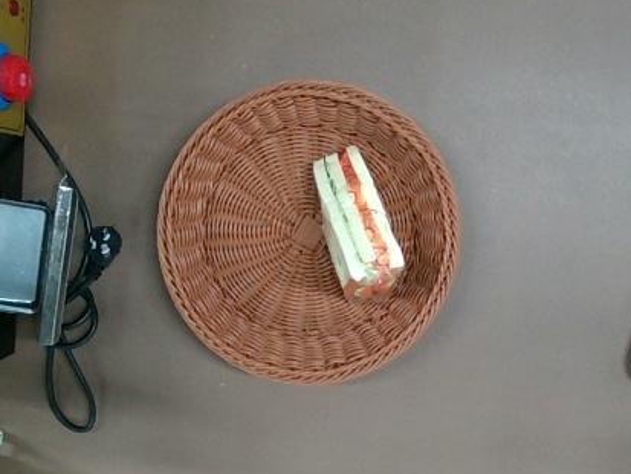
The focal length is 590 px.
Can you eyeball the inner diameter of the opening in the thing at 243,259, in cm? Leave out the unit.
28

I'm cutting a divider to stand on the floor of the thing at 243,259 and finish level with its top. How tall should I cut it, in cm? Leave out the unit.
4

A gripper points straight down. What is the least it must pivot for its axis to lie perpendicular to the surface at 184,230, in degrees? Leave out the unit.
50

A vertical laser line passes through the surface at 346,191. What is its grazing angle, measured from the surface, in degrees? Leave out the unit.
47

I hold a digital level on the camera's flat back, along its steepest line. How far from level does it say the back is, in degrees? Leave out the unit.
3

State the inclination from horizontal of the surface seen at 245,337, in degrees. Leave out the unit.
42

